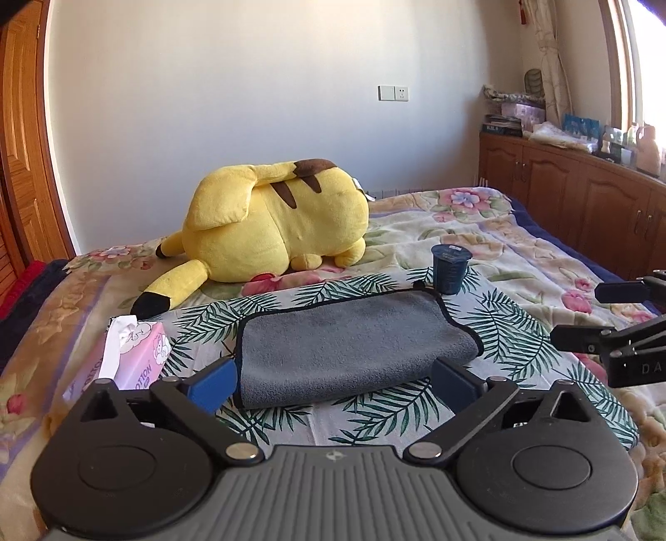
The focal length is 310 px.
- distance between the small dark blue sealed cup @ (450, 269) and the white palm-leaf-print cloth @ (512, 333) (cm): 13.8
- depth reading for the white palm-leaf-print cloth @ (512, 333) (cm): 38.5
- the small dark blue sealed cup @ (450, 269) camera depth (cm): 45.4
